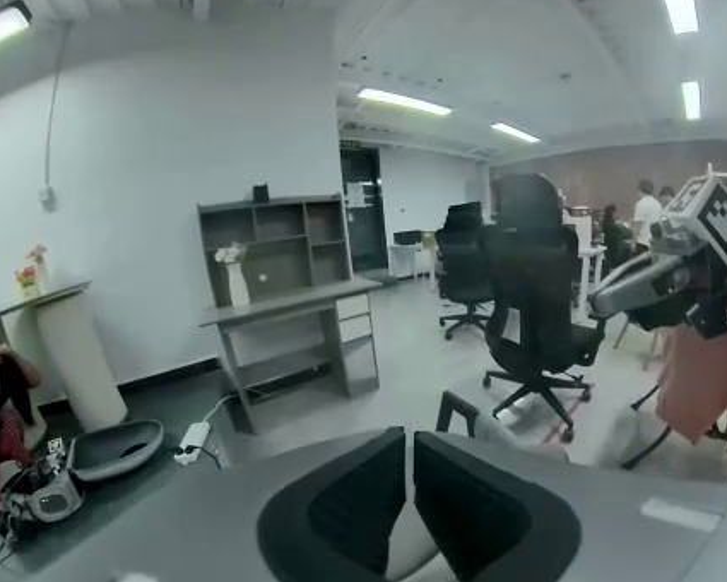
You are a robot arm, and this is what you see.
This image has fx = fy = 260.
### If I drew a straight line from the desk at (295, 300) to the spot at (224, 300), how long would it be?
46 cm

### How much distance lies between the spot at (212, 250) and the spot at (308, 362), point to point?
92 cm

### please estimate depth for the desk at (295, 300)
146 cm

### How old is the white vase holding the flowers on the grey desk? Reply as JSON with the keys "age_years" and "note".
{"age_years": null, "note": "The vase's age can't be told from the photo."}

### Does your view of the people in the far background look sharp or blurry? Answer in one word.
Blurry

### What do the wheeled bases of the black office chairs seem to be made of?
Probably black plastic

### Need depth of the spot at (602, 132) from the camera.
319 cm

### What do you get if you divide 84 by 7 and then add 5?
You get 17

